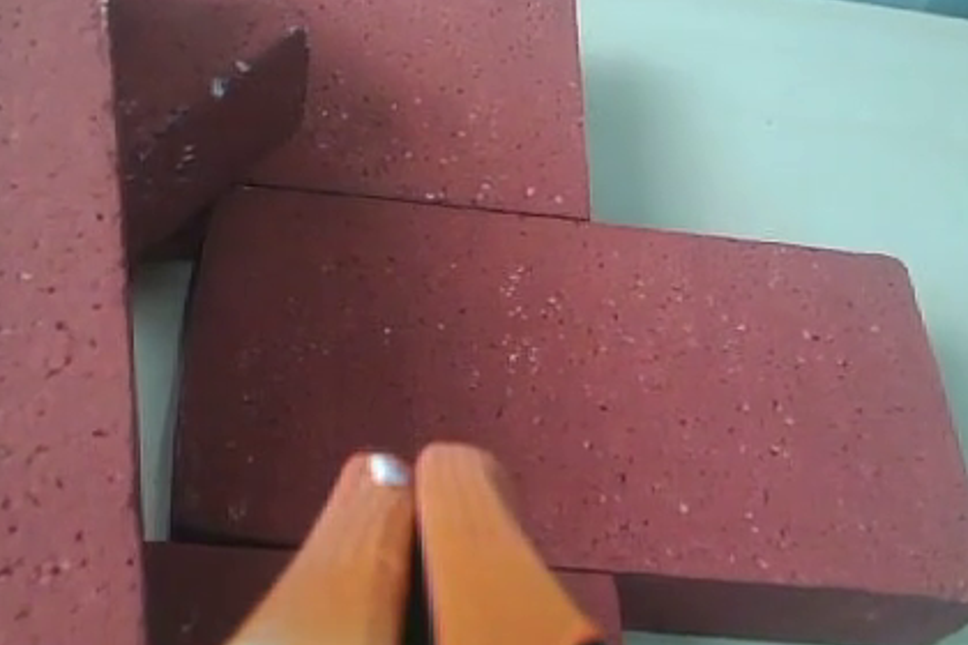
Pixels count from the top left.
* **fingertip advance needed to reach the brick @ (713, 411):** 20.5 centimeters
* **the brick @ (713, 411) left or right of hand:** right
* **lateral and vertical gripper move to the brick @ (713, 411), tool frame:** right by 9.1 centimeters and down by 10.0 centimeters
